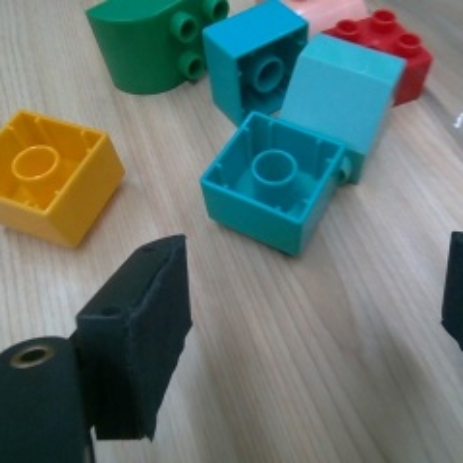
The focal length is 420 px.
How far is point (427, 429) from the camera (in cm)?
10.6
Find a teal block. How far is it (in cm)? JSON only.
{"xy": [276, 182], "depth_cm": 11.8}
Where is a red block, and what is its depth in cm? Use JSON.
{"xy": [386, 37], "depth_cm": 15.8}
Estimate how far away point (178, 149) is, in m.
0.153
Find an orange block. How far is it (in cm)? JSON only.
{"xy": [39, 178], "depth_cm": 11.8}
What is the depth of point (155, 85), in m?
0.164
